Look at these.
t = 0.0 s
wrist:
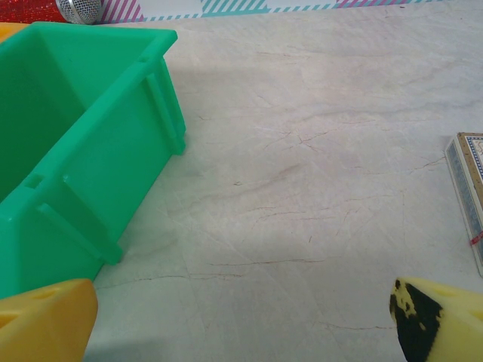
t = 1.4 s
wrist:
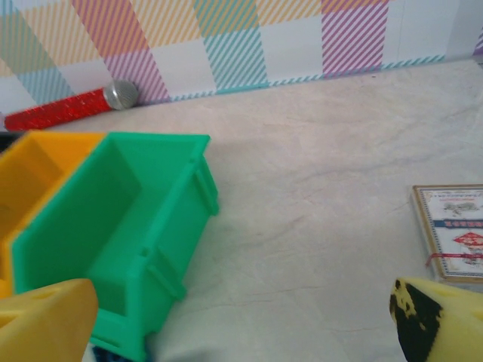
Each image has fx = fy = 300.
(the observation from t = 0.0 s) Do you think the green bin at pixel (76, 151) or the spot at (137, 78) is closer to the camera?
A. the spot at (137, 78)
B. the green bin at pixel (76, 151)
B
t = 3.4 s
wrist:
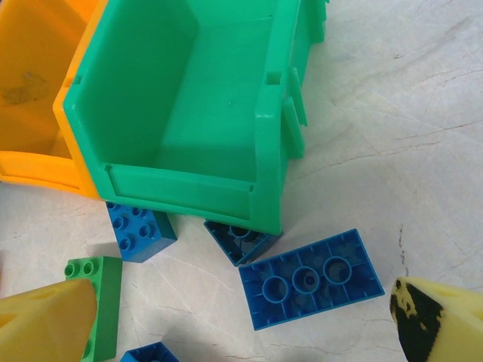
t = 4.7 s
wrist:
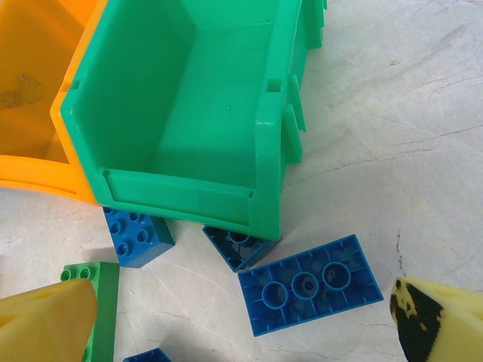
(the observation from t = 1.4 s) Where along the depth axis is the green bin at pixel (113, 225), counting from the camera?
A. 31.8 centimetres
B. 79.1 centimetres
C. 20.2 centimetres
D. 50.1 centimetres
A
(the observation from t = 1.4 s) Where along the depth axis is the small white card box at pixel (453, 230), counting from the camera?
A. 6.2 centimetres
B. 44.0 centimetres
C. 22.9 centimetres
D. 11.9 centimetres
C
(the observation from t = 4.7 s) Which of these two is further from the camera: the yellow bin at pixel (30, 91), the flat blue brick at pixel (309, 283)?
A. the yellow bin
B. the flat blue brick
A
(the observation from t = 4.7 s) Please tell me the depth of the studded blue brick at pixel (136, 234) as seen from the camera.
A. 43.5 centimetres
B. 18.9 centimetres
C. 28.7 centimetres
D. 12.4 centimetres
B
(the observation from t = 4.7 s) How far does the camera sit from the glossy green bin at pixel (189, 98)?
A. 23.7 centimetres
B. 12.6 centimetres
A
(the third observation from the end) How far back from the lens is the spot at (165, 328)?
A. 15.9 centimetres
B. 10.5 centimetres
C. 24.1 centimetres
C
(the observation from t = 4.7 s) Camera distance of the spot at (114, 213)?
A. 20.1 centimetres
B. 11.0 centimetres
A
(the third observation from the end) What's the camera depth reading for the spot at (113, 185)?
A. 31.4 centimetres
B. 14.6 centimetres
A
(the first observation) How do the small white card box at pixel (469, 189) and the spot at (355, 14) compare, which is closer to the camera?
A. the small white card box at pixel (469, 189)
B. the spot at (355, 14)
A
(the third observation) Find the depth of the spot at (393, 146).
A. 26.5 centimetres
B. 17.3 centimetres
B
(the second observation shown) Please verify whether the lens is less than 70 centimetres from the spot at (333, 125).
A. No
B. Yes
B
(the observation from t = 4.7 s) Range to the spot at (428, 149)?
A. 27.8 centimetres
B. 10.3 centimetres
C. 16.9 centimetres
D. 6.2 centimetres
C
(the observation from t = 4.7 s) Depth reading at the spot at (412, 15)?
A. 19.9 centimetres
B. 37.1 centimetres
A
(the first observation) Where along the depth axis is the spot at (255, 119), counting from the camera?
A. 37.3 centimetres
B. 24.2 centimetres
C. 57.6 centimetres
B
